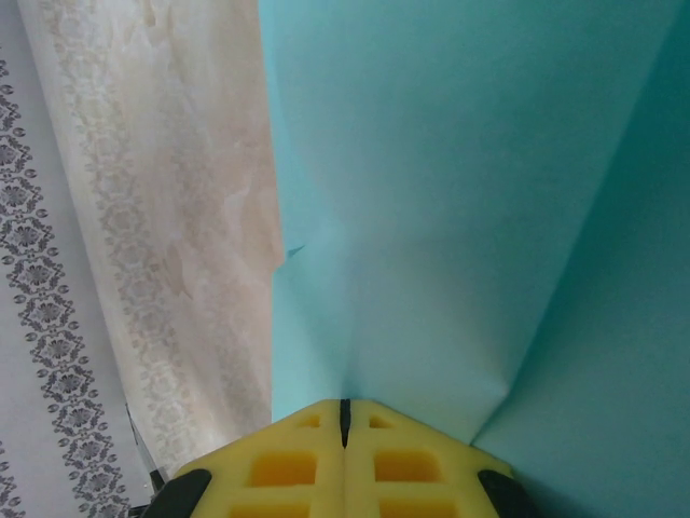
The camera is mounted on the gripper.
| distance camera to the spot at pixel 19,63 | 60.1 centimetres |
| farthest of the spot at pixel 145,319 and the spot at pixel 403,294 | the spot at pixel 145,319 |
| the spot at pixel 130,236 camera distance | 28.9 centimetres |
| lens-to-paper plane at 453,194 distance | 6.1 centimetres |
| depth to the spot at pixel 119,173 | 26.7 centimetres |
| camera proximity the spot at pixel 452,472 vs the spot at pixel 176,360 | the spot at pixel 452,472 |
